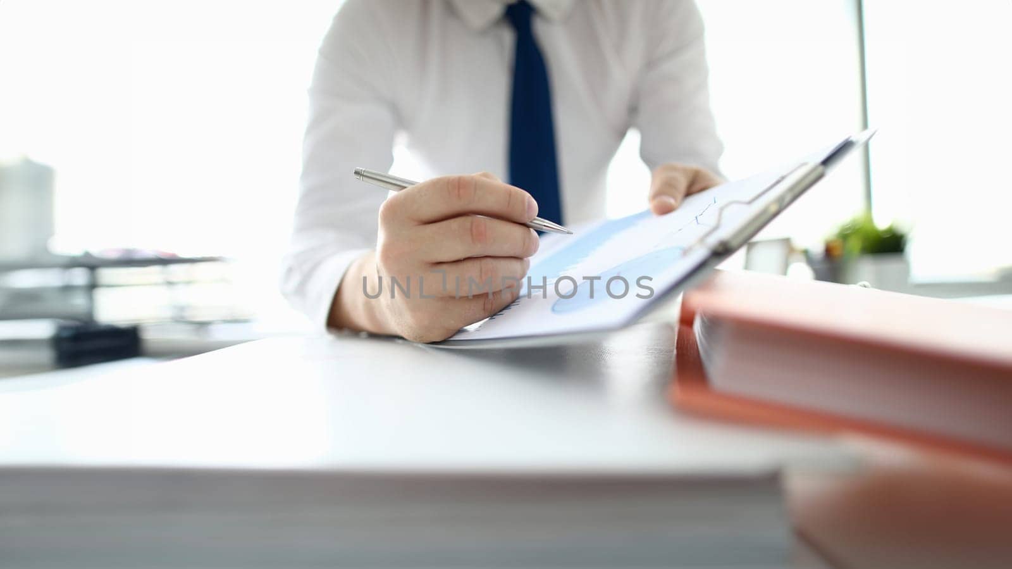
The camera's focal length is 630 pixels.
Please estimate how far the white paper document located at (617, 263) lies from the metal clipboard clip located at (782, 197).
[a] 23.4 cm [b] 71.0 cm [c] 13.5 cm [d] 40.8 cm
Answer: c
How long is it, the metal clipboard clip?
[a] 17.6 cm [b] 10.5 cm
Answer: b
